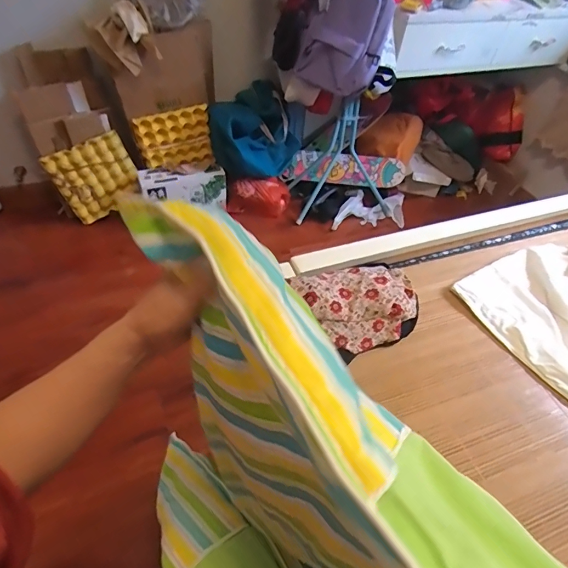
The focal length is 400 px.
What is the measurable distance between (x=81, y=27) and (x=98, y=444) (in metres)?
1.334

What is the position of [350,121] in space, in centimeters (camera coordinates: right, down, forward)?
(27.4, -66.7, 166.3)

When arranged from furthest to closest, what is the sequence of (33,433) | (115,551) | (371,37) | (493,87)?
(493,87) → (371,37) → (115,551) → (33,433)

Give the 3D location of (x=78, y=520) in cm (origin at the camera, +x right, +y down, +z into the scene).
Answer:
(-50.8, 58.2, 99.6)

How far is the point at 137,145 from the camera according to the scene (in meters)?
1.555

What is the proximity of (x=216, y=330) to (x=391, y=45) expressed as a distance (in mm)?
1329

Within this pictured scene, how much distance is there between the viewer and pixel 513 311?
3.059 ft

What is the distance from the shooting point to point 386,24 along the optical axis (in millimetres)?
1276

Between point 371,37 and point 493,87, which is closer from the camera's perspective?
point 371,37

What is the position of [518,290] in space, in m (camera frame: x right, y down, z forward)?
(0.565, 0.015, 0.973)

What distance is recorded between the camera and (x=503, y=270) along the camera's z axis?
3.345 feet

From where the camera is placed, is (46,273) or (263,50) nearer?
(46,273)

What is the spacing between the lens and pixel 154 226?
1.041 feet

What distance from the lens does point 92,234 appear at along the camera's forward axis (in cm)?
167.2

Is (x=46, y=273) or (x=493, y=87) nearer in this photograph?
(x=46, y=273)

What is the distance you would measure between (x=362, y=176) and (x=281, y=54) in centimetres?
62.0

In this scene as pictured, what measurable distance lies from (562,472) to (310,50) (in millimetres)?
1369

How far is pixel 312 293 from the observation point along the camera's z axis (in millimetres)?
834

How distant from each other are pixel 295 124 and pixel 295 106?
8.3 centimetres

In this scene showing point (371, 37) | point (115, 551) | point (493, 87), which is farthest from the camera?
point (493, 87)

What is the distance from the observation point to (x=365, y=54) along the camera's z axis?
1.277 metres

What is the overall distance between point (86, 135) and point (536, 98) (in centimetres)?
186.8

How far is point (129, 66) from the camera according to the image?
1.334m
